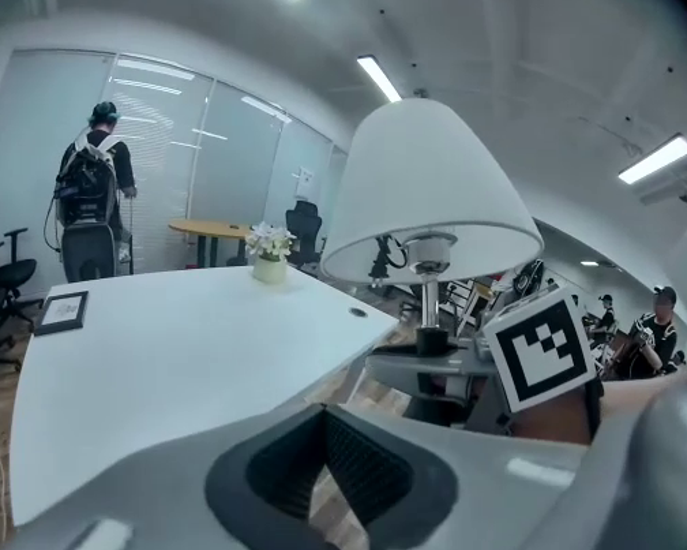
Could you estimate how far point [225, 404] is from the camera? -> 0.209 meters.
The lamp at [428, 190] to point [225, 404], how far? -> 0.313 meters.
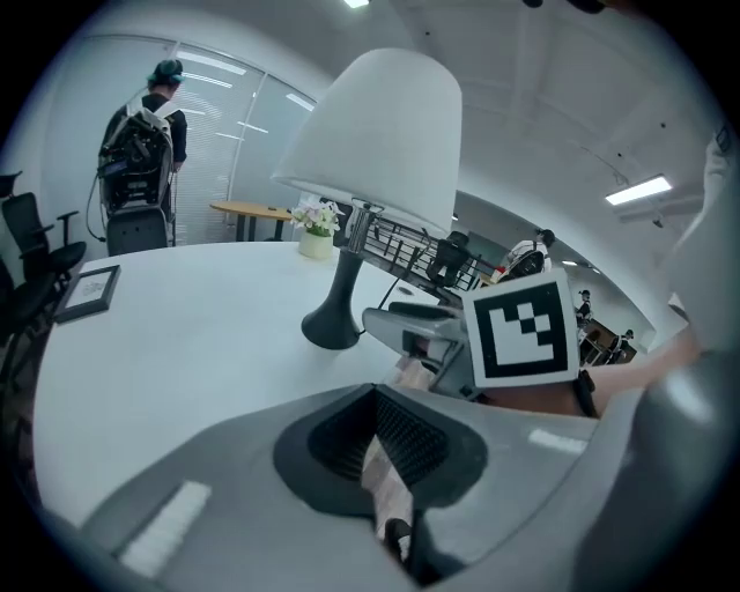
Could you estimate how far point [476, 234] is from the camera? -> 3.132 meters.
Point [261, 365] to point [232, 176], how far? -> 2.389 meters.
